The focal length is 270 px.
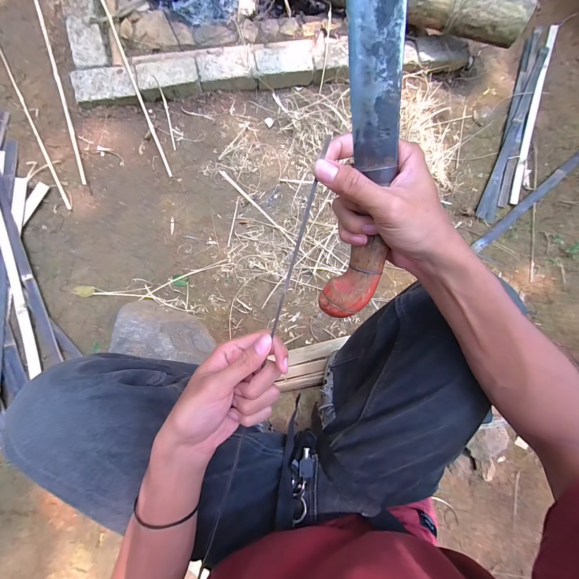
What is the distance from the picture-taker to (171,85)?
0.952 meters

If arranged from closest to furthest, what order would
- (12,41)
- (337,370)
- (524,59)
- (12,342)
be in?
(337,370), (12,342), (12,41), (524,59)

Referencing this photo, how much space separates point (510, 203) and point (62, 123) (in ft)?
5.515

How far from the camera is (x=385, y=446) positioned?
1.190 ft

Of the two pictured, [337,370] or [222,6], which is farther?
[222,6]

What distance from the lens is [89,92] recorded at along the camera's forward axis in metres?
0.925

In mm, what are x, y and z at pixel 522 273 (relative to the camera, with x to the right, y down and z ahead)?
(871, -59, 1012)

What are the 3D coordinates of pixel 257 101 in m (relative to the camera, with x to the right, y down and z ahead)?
(-0.124, -0.717, 1.034)

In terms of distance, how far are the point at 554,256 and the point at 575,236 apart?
5.13 inches

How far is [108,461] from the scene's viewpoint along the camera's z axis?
0.250 m

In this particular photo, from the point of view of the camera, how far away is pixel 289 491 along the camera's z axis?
379 millimetres

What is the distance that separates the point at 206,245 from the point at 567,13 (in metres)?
1.850

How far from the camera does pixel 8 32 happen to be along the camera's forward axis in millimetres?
1007

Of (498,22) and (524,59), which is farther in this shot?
(524,59)

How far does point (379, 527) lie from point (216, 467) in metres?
0.228

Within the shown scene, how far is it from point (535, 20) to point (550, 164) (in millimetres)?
661

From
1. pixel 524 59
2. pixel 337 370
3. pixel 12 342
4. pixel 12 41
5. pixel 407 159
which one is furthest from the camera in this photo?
pixel 524 59

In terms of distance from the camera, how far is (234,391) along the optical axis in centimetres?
24.1

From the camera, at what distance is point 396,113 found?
0.648ft

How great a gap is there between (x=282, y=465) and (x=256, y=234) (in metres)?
0.745

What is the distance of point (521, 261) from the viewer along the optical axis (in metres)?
1.026

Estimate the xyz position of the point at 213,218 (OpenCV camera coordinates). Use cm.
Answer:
(-27.3, -25.3, 97.0)

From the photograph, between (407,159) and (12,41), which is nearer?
(407,159)
